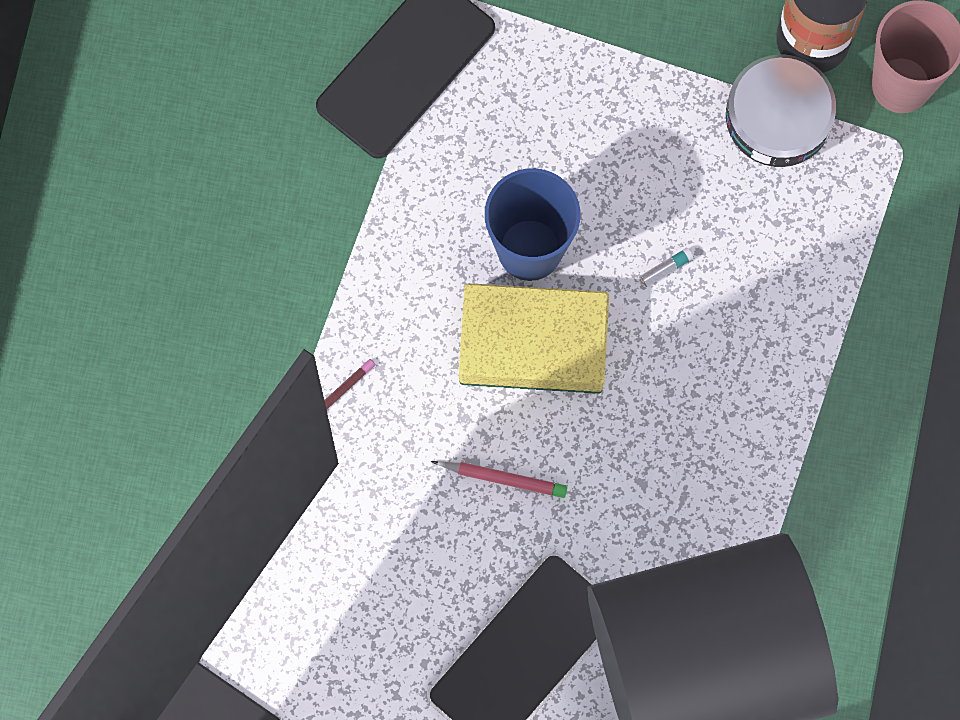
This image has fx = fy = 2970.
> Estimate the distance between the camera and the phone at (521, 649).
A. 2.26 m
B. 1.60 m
A.
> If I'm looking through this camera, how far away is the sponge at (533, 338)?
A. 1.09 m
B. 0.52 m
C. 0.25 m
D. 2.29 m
D.
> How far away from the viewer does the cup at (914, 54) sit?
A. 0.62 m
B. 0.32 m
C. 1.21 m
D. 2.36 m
D.
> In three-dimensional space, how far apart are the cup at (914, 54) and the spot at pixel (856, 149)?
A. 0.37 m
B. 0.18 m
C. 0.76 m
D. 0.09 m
D.
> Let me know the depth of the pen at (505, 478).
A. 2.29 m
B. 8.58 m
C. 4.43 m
A.
